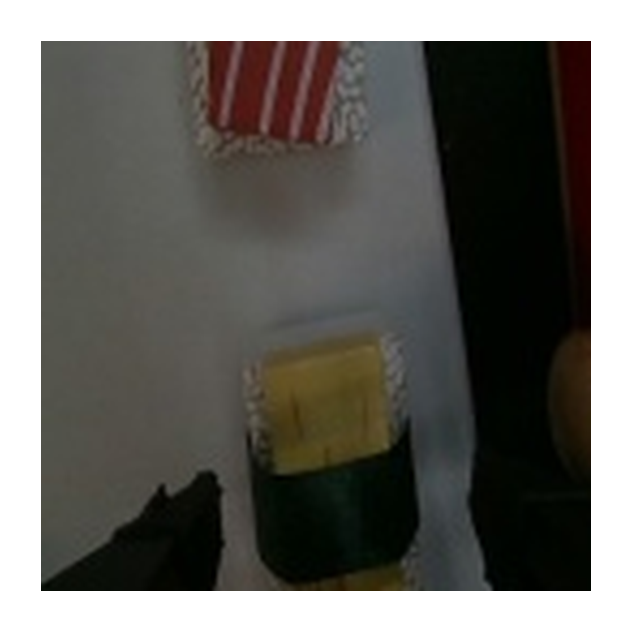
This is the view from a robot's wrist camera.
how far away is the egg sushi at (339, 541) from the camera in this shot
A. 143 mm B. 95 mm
A. 143 mm
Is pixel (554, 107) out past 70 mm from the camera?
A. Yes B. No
A. Yes
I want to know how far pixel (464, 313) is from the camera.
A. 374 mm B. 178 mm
B. 178 mm
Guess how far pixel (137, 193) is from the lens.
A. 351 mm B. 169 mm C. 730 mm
B. 169 mm
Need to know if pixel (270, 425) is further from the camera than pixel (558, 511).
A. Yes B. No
A. Yes
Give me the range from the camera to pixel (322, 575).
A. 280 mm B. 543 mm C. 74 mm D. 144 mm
D. 144 mm
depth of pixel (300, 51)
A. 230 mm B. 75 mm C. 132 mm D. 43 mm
C. 132 mm
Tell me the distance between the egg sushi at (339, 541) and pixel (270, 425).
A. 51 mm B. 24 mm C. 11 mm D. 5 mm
B. 24 mm
